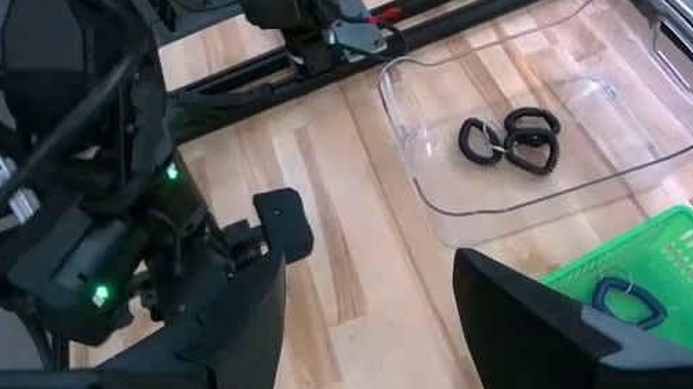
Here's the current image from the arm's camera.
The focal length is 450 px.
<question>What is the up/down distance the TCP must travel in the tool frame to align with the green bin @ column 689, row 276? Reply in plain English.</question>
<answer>The up/down move of the end effector in its own frame that lines it up with the green bin is 13.6 centimetres down.</answer>
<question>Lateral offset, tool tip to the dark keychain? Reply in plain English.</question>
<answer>The lateral move that lines the hand up with the dark keychain is 23.8 centimetres to the right.</answer>
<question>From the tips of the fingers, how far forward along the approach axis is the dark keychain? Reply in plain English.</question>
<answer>The forward offset of the dark keychain from the gripper's fingertips along the gripper's pointing direction is 23.3 centimetres.</answer>
